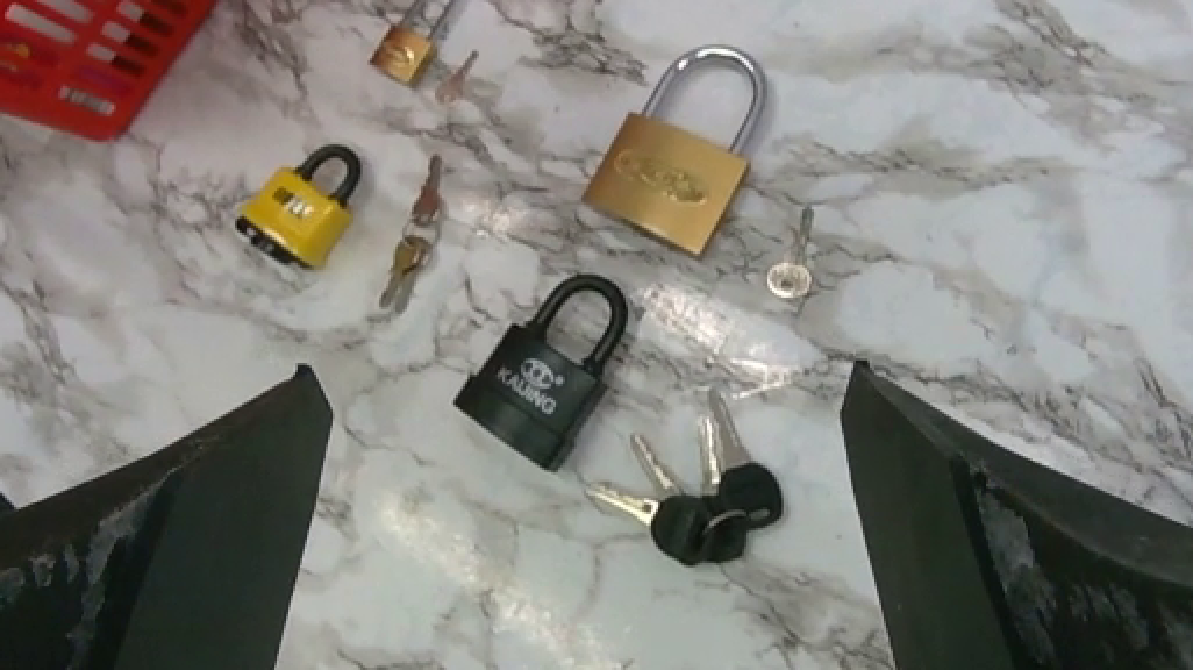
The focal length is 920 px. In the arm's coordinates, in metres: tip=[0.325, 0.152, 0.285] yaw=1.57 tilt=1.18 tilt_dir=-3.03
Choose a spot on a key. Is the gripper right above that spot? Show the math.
Key: at (736, 480)
Where the gripper would land: (771, 490)
Gap right in the image ≈ -0.014 m
Gap up in the image ≈ 0.005 m
Image right, in the arm's axes = (cos(yaw), sin(yaw)) = (cos(1.57), sin(1.57)) = (0.001, 1.000)
Image up, in the arm's axes = (-sin(yaw), cos(yaw)) = (-1.000, 0.001)
Move = gap right × image right + gap up × image up = -0.014 × (0.001, 1.000) + 0.005 × (-1.000, 0.001) = (-0.005, -0.014) m
New position = tip + move = (0.325, 0.152) + (-0.005, -0.014) = (0.320, 0.138) m
Distance to move = √((-0.005)² + (-0.014)²) = 0.015 m
Lined up (within 0.02 m)? 0.015 < 0.02, so yes
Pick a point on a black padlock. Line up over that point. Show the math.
Black padlock: at (529, 396)
Where the gripper would land: (771, 490)
Gap right in the image ≈ -0.103 m
Gap up in the image ≈ 0.043 m
Image right, in the arm's axes = (cos(yaw), sin(yaw)) = (cos(1.57), sin(1.57)) = (0.001, 1.000)
Image up, in the arm's axes = (-sin(yaw), cos(yaw)) = (-1.000, 0.001)
Move = gap right × image right + gap up × image up = -0.103 × (0.001, 1.000) + 0.043 × (-1.000, 0.001) = (-0.043, -0.103) m
New position = tip + move = (0.325, 0.152) + (-0.043, -0.103) = (0.282, 0.049) m
Distance to move = √((-0.043)² + (-0.103)²) = 0.112 m
Lined up to begin with (within 0.02 m)? 0.112 ≥ 0.02, so no
